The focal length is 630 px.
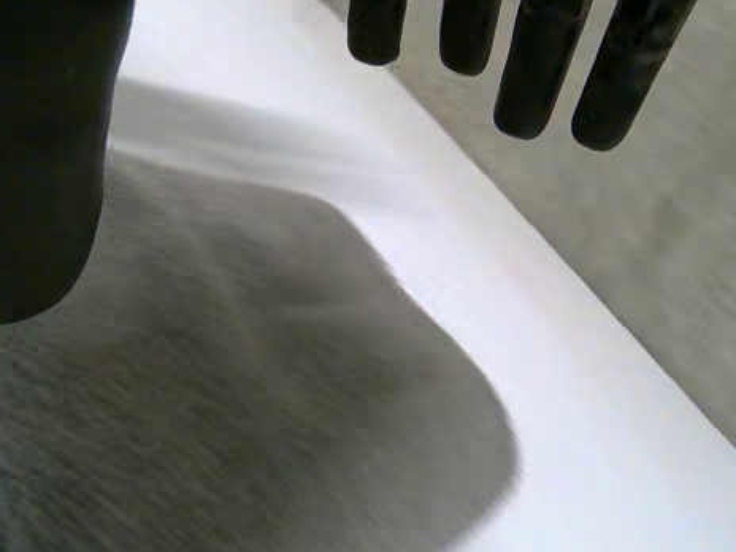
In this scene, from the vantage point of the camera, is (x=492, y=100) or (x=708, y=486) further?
(x=492, y=100)

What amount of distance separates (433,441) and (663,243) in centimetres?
41.7

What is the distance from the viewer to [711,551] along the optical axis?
0.428 m

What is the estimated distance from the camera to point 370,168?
55.5cm

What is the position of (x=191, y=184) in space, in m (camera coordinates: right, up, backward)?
(-0.106, 0.055, -0.372)

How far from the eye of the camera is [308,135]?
0.528 meters

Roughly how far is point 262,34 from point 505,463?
504 millimetres

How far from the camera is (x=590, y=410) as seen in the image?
46.7cm

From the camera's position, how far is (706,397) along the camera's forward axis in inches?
24.07

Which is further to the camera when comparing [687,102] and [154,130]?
[687,102]

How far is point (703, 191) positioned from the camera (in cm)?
60.5

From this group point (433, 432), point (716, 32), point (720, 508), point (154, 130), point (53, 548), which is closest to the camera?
point (53, 548)

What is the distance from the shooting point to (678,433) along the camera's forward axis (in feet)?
1.765

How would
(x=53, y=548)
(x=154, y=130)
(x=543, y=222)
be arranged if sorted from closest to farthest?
(x=53, y=548), (x=154, y=130), (x=543, y=222)

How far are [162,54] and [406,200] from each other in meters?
0.233

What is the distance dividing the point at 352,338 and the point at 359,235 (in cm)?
11.5

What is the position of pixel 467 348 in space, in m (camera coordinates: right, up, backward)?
(0.066, -0.048, -0.420)

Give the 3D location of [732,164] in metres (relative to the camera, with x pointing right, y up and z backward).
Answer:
(0.346, 0.106, -0.588)

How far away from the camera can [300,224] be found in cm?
41.1

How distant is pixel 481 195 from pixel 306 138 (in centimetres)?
23.9

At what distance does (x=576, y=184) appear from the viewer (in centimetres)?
68.3

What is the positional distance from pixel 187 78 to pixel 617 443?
0.422m

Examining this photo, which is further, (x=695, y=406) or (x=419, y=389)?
(x=695, y=406)
